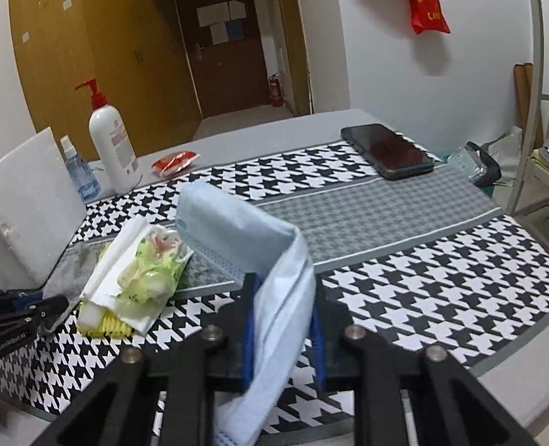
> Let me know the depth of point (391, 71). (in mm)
around 1133 mm
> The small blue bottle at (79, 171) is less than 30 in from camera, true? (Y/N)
Y
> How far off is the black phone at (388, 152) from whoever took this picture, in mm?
around 332 mm
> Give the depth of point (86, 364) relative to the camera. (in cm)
around 16.6 cm
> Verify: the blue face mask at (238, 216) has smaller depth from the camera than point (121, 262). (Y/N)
Y
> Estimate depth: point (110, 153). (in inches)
around 14.1 in
